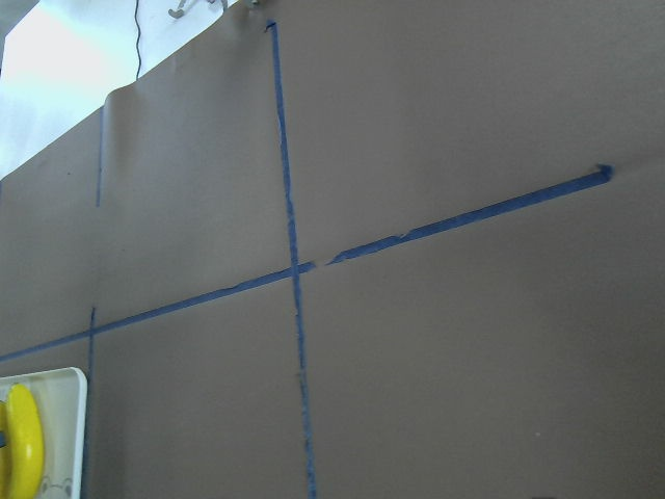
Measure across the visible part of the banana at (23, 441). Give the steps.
Real span ~ 5.2 cm
Endpoints: (8, 441), (43, 442)
Apparent span = sqrt((43 - 8)**2 + (442 - 441)**2) = 35 px
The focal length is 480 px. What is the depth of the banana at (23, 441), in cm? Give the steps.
Depth = focal length * real span / apparent span = 480 * 5.2 / 35 = 71.3 cm
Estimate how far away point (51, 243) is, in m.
0.861
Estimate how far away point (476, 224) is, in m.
0.413
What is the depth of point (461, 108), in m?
0.442
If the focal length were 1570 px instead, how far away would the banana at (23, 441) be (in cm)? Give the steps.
Depth = focal length * real span / apparent span = 1570 * 5.2 / 35 = 233.3 cm
